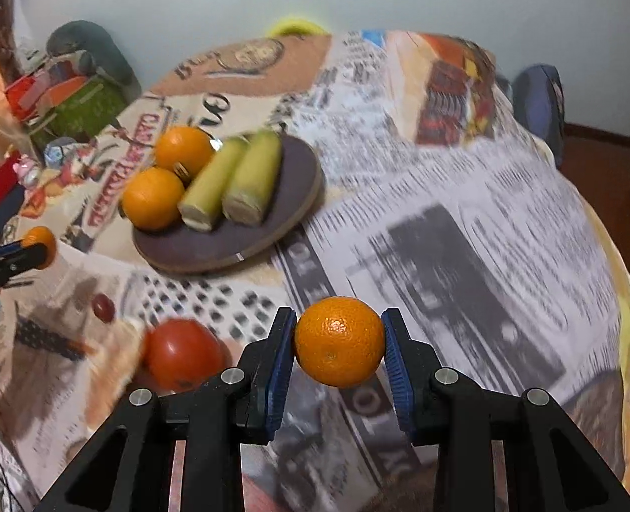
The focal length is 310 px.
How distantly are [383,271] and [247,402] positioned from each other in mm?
164

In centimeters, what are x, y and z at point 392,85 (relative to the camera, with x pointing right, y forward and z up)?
(10.2, 36.4, 23.0)

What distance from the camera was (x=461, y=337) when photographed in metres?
0.179

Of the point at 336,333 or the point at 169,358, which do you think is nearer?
the point at 336,333

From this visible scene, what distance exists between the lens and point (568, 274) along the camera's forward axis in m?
0.187

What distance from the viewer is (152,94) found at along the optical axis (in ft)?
1.547

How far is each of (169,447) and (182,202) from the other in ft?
0.731

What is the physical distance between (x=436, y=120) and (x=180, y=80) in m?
0.468

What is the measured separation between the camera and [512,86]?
999 mm

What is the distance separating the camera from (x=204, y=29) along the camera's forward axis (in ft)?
3.482

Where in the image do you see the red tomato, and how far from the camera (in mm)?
(185, 355), 162 mm

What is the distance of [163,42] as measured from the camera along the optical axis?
1.103m

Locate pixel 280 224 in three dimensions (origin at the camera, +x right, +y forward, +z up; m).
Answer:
(-0.027, 0.240, 0.024)

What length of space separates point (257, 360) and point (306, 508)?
0.119 m

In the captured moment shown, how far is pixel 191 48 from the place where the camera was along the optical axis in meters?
1.143

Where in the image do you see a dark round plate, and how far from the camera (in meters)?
(290,192), 0.272 meters

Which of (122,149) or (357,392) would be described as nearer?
(357,392)

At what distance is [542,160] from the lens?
272 mm

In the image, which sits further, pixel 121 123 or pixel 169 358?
pixel 121 123
